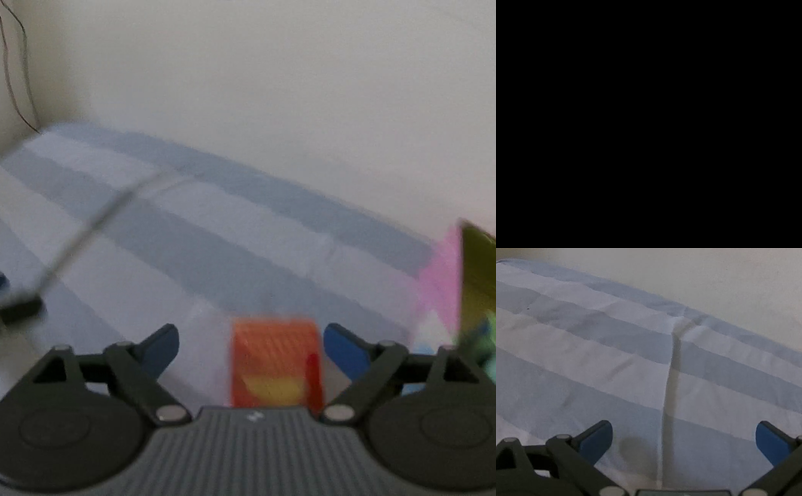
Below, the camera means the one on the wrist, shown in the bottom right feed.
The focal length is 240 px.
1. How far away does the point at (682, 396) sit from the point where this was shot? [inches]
8.6 in or so.
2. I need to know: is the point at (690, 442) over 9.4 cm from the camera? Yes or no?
Yes
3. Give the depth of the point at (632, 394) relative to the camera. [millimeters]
The point at (632, 394) sits about 206 mm away.
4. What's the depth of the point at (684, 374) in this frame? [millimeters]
About 244 mm.
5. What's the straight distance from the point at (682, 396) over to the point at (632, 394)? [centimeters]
I get 4.6 cm.
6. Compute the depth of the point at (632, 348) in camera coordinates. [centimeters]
Its depth is about 25.6 cm.
